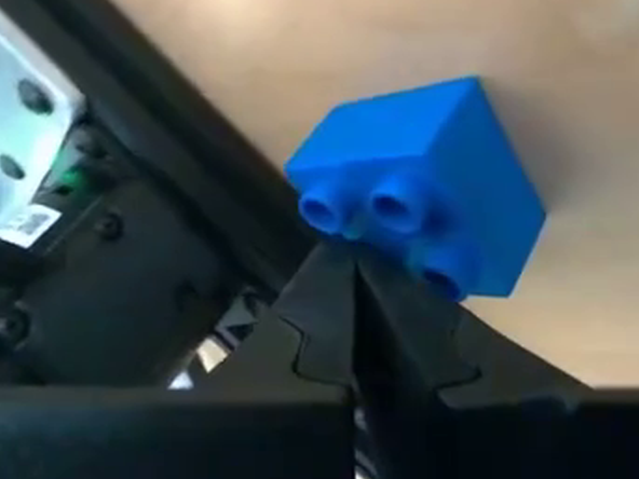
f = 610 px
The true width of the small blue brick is 39mm.
